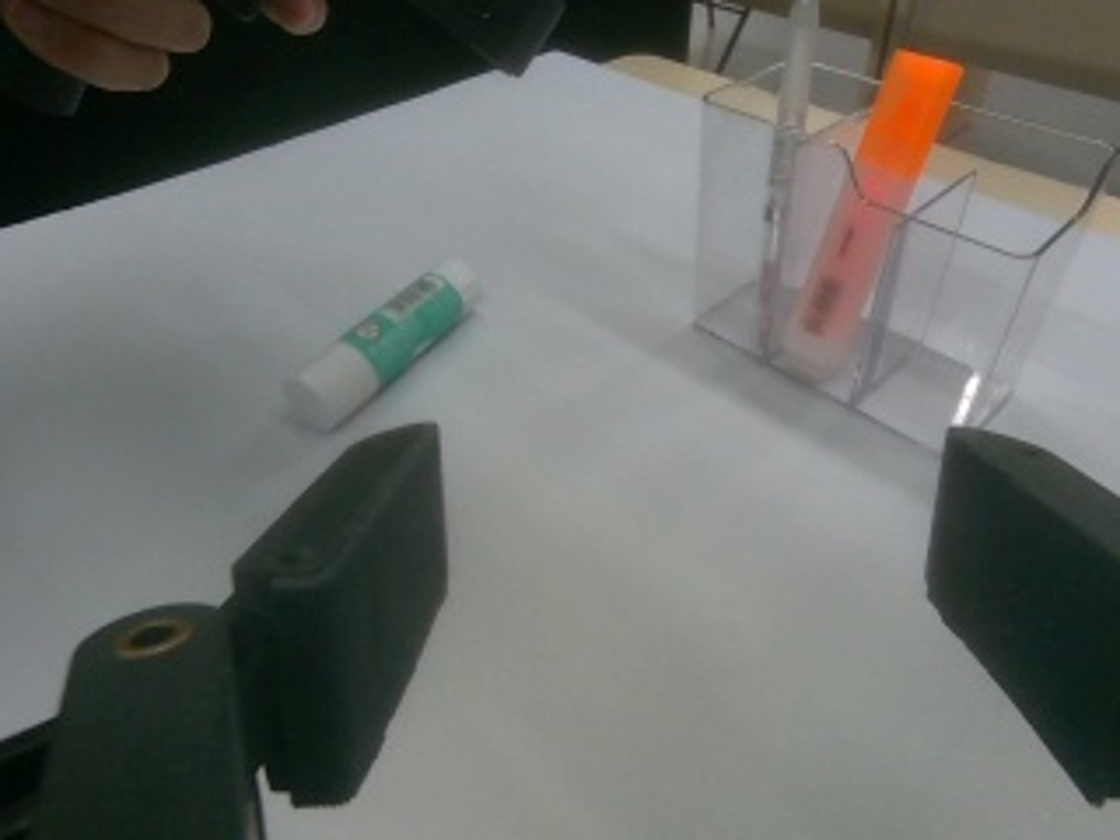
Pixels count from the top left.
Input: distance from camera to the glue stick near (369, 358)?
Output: That's 29.8 cm.
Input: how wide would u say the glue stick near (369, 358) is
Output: I'd estimate 2.5 cm.
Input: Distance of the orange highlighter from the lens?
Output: 26.2 cm or so.
